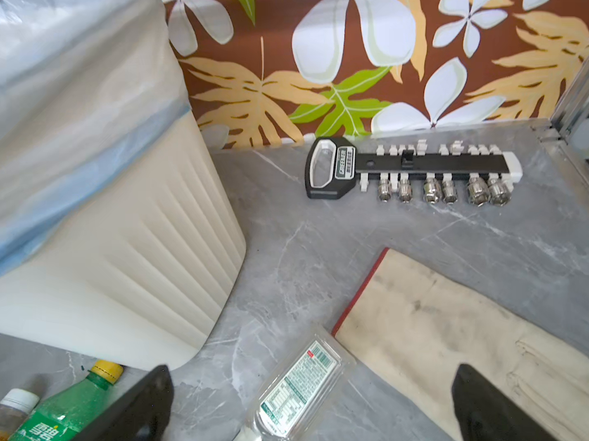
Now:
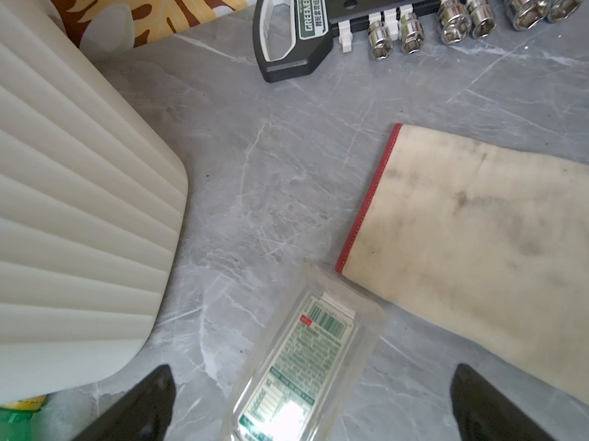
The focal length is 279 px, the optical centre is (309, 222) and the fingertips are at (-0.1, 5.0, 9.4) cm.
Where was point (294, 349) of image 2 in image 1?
[300, 369]
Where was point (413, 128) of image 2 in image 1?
[395, 252]
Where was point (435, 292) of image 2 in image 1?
[392, 361]
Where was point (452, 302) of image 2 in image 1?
[401, 370]
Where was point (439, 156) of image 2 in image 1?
[408, 274]
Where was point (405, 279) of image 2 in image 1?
[374, 348]
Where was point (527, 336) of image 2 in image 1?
[443, 402]
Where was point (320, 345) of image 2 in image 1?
[315, 369]
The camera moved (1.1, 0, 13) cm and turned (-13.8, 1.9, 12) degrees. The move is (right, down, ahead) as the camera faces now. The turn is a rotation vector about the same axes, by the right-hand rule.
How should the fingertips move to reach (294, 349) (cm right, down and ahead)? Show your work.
Match in image 1: (300, 369)
Lens distortion: small, but non-square pixels can throw off triangulation
Estimated depth ~ 14.3 cm
Right of the camera ~ -0.8 cm
Down from the camera ~ 6.1 cm
Offset = (right, down, depth) - fingertips = (-0.8, 6.1, 14.3) - (-0.1, 5.0, 9.4) = (-0.7, 1.1, 4.9) cm
Is that point where the fingertips would close? no
